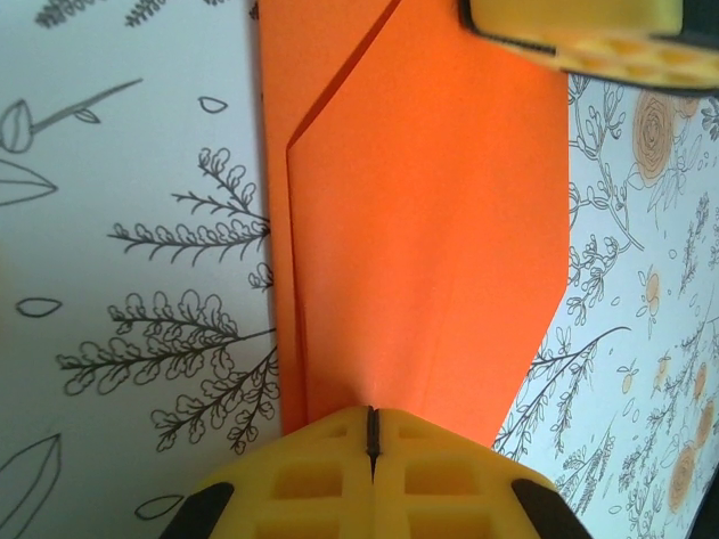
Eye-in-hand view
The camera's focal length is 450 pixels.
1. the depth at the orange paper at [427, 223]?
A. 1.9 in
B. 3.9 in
B
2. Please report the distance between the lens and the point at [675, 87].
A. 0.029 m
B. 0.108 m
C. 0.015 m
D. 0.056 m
B
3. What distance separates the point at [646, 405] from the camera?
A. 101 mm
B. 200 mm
B
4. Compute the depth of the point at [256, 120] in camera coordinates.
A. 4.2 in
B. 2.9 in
B
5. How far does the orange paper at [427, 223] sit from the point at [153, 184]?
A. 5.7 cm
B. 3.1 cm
A
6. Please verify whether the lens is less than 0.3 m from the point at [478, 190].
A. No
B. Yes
B
